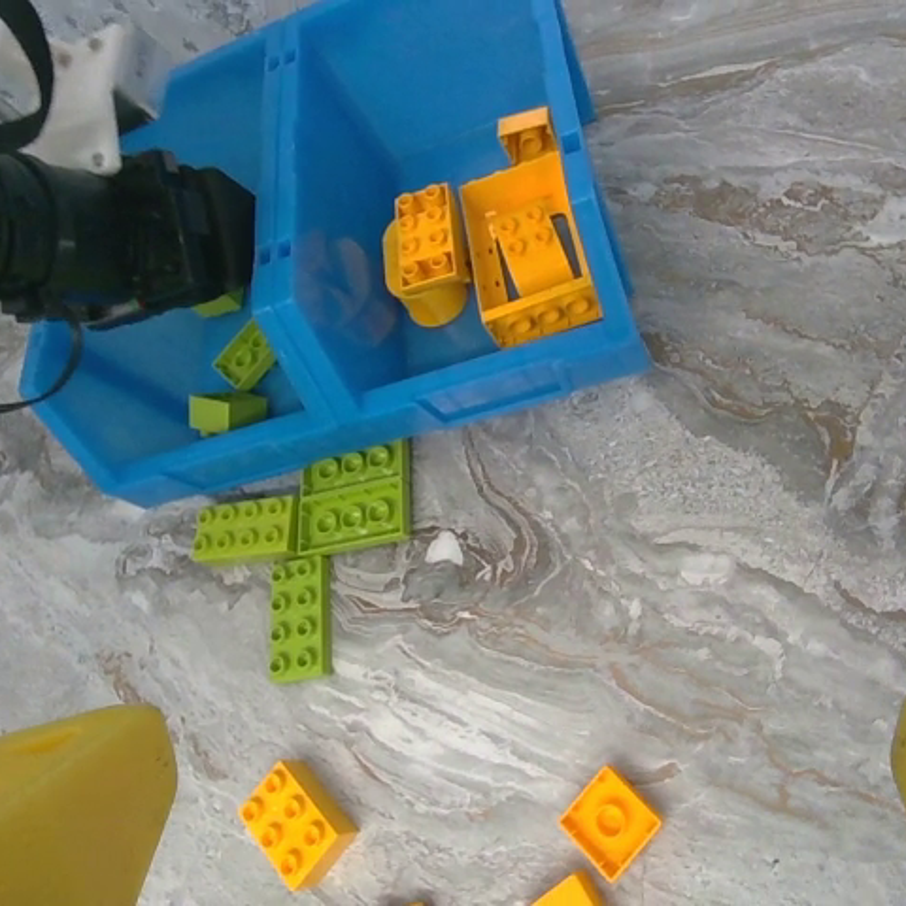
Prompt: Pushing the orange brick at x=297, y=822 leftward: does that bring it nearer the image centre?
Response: no

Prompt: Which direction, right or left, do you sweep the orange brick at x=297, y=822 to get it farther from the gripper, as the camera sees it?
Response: left

